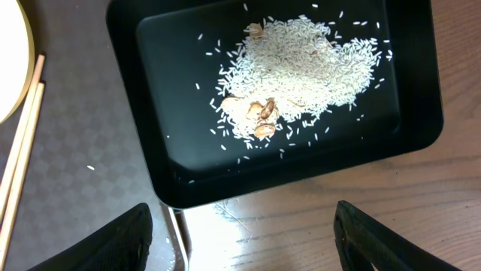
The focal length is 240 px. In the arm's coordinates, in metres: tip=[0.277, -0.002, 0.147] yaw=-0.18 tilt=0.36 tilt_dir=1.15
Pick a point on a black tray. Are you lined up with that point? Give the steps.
Black tray: pixel (155, 27)
Where the gripper would land: (224, 156)
Error right in the picture ≈ -0.065 m
Error up in the picture ≈ 0.125 m
Picture right, in the arm's axes = (cos(yaw), sin(yaw)) = (cos(-0.18), sin(-0.18)) = (0.984, -0.179)
Picture up, in the arm's axes = (-sin(yaw), cos(yaw)) = (0.179, 0.984)
Move = error right · picture right + error up · picture up = -0.065 · (0.984, -0.179) + 0.125 · (0.179, 0.984) = (-0.042, 0.135) m
Goal = tip + move = (0.277, -0.002) + (-0.042, 0.135) = (0.235, 0.133) m
Length of the move = √((-0.042)² + 0.135²) = 0.141 m
Lined up (within 0.02 m)? 0.141 ≥ 0.02, so no
